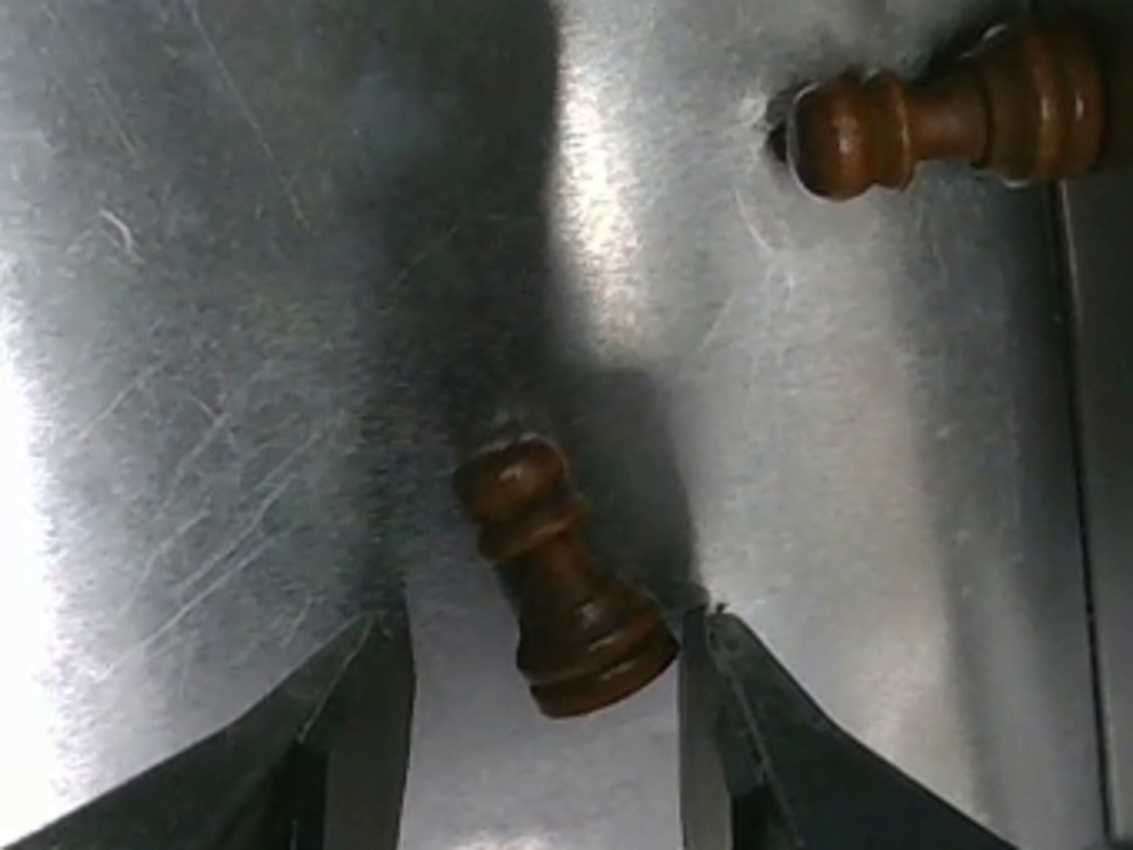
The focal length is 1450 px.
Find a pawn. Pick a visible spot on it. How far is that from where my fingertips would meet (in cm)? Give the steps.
Where the fingertips would meet: at (532, 633), depth: about 14.9 cm
Pawn: at (591, 628), depth: about 14.2 cm
Forward = object depth - fingertip depth = 14.2 - 14.9 = -0.7 cm
Right of the fingertips: about 0.6 cm
Down from the fingertips: about -0.1 cm
Distance = sqrt(forward^2 + right^2 + down^2) = sqrt((-0.7)^2 + 0.6^2 + (-0.1)^2) = 0.9 cm
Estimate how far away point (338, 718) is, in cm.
11.2
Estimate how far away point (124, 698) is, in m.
0.152
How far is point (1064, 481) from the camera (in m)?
0.158
